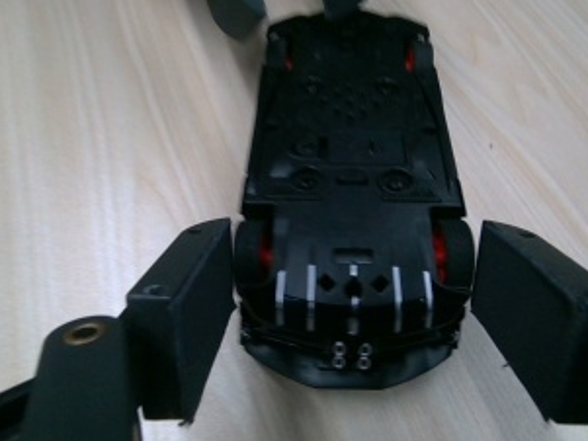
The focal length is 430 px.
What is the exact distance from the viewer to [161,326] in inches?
2.64

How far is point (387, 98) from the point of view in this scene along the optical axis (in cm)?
14.1

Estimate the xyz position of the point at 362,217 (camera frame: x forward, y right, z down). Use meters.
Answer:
(0.099, 0.016, -0.001)

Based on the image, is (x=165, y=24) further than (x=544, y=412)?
Yes

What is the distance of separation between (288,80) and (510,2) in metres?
0.166

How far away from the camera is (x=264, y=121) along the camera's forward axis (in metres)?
0.133

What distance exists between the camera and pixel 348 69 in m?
0.156

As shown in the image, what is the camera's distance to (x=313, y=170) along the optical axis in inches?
4.46

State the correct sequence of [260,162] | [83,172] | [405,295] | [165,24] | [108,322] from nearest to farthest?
1. [108,322]
2. [405,295]
3. [260,162]
4. [83,172]
5. [165,24]

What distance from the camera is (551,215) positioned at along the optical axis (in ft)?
0.546

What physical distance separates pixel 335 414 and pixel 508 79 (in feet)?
0.575

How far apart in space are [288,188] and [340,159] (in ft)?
0.062

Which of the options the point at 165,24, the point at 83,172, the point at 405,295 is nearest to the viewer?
the point at 405,295

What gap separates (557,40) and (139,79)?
0.215m

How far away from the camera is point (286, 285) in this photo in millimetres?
91

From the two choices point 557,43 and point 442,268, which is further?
point 557,43

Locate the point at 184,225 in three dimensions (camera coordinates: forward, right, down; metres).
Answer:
(0.160, -0.041, 0.002)

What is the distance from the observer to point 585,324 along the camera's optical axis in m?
0.064

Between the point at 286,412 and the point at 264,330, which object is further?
the point at 286,412

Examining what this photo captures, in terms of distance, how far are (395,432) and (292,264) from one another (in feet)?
0.239

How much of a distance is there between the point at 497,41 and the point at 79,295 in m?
0.226

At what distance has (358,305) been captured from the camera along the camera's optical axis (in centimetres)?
8.8

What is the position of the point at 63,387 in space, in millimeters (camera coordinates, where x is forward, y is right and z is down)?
(56, -30, 22)
